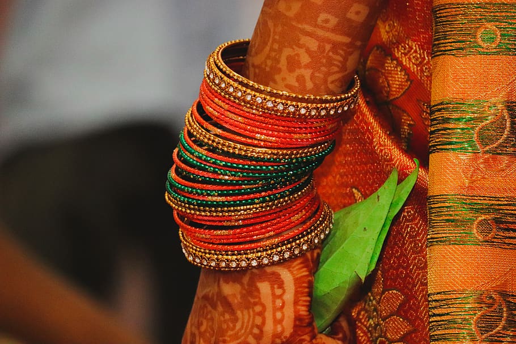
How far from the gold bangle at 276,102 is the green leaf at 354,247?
Around 8.3 centimeters.
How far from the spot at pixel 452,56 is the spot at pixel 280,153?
Around 8.9 centimeters.
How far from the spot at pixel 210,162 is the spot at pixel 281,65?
Around 5.3 centimeters.
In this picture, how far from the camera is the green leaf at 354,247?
Around 38.5 centimeters.
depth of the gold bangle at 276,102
Around 34.8 centimeters.
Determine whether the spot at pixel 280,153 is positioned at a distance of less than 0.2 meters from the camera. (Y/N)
N.
